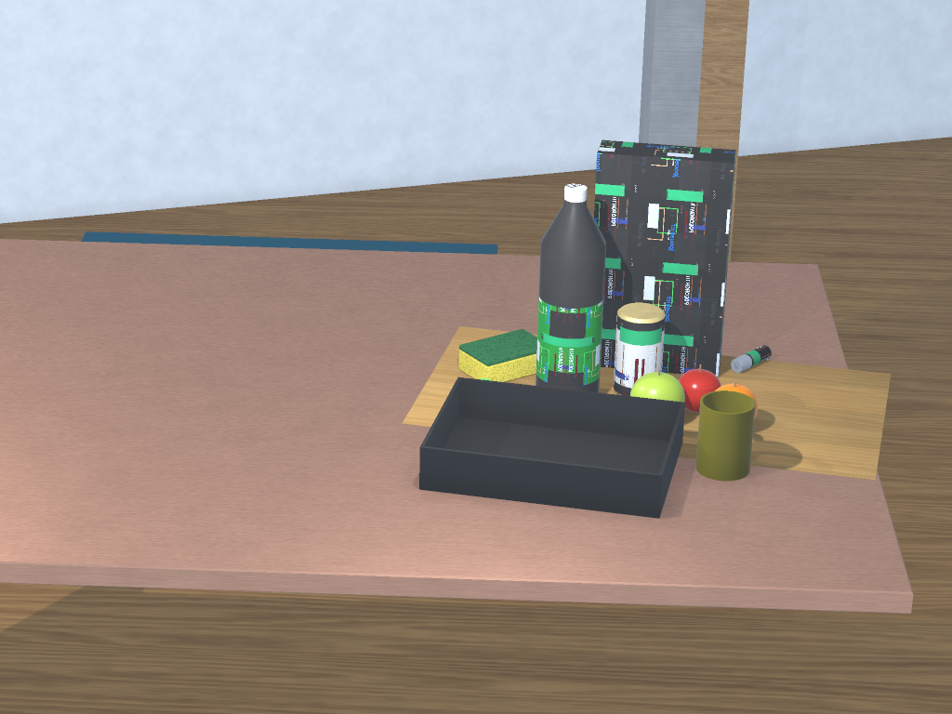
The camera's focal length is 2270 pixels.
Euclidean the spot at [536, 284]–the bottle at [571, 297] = 0.49 m
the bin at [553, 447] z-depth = 2.99 m
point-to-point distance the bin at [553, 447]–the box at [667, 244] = 0.36 m
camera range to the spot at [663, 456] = 2.98 m
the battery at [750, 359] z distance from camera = 3.23 m
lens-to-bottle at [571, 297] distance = 3.03 m
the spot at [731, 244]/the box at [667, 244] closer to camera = the box at [667, 244]
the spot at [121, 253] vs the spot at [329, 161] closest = the spot at [121, 253]
